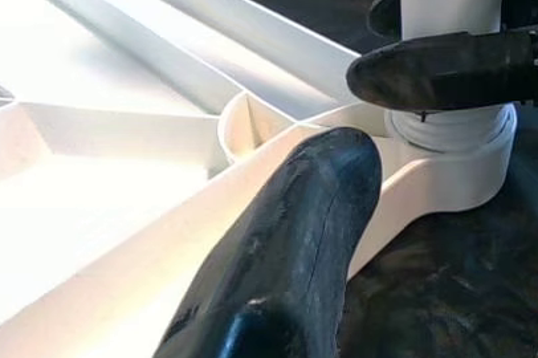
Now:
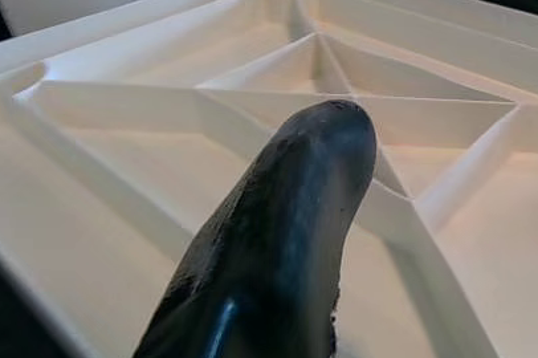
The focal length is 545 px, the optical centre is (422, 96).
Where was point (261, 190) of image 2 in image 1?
on the gripper
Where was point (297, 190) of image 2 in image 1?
on the gripper
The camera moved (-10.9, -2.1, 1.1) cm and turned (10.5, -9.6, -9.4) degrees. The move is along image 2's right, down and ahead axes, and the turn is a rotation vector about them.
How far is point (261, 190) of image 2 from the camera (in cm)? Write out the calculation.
Same point in image 1: it moves with the camera, so can't triangulate
Depth ≈ 6.7 cm
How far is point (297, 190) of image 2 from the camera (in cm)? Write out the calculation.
Same point in image 1: it moves with the camera, so can't triangulate
Depth ≈ 6.8 cm
